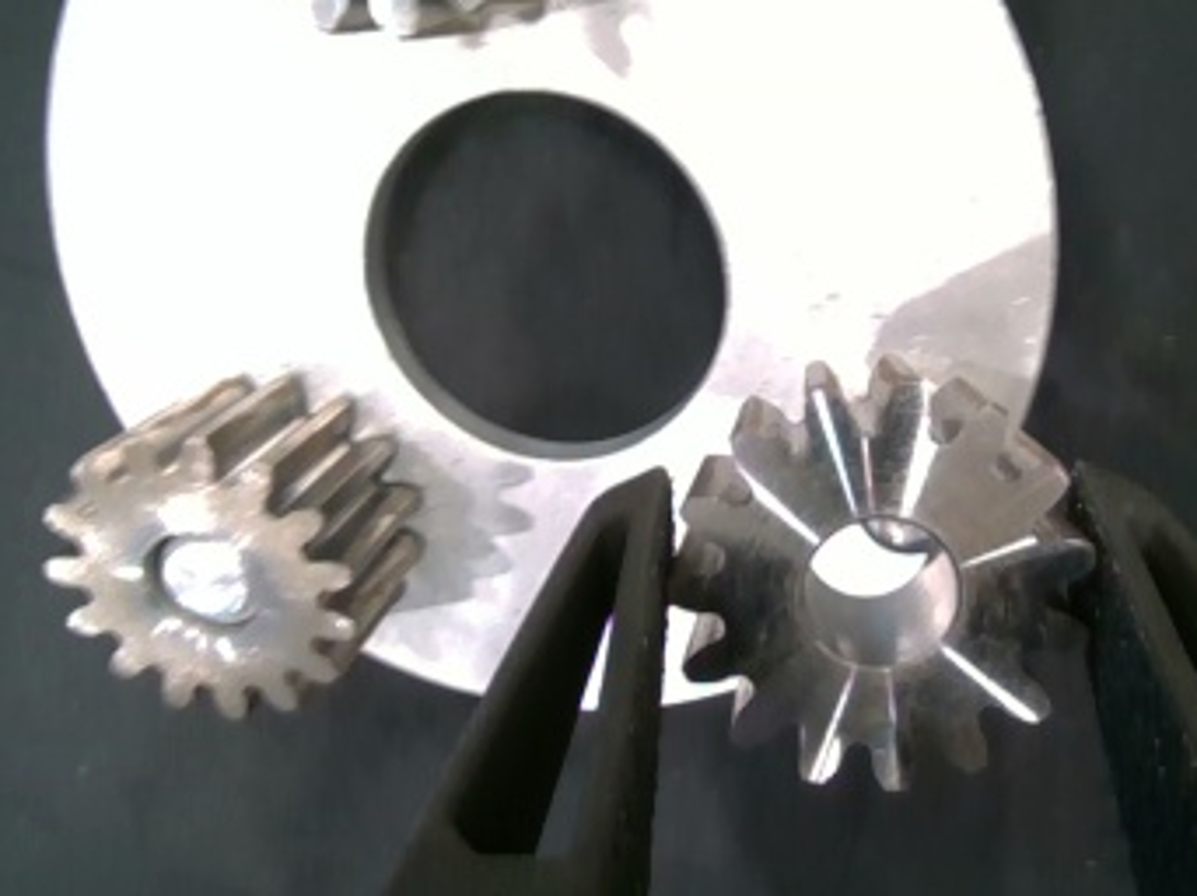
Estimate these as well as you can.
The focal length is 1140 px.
Input: Which way should the silver gear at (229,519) slide to get farther from the centre of the photo, right or left?
Output: Left
Input: If this photo were printed as a transparency, would the silver gear appear on the left or right when viewed face-up?
Output: Left
